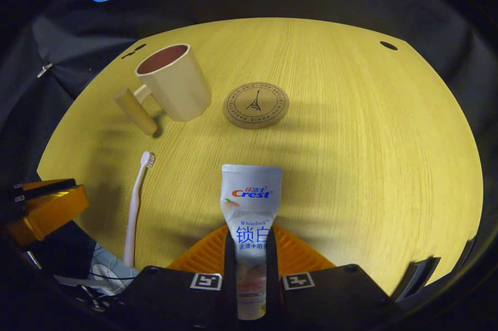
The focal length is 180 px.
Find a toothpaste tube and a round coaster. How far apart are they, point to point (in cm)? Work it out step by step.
Toothpaste tube: at (251, 182), depth ≈ 14.2 cm
Round coaster: at (256, 104), depth ≈ 25.5 cm
Offset in the image plane ≈ 10.4 cm
Depth offset = 25.5 - 14.2 = 11.3 cm
Total distance = sqrt(offset in the image plane^2 + depth offset^2) = sqrt(10.4^2 + 11.3^2) = 15.4 cm
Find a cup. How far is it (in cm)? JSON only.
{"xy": [168, 72], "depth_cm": 18.4}
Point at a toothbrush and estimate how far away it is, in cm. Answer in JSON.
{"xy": [148, 157], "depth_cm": 22.9}
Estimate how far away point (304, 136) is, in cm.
21.6
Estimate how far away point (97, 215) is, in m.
0.21
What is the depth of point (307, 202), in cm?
17.6
